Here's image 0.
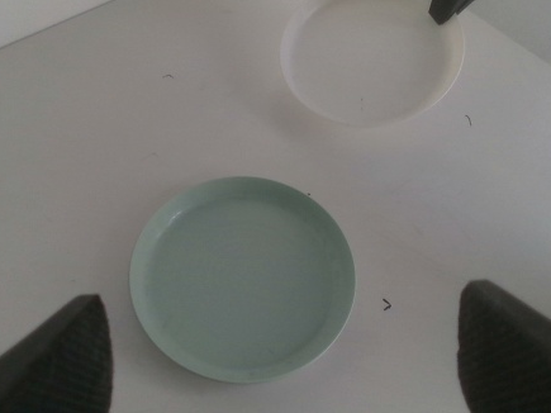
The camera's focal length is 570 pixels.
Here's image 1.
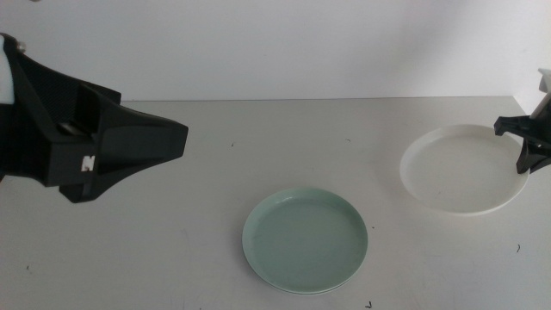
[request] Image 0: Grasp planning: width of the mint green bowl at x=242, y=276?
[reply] Best guess: 7.7 in.
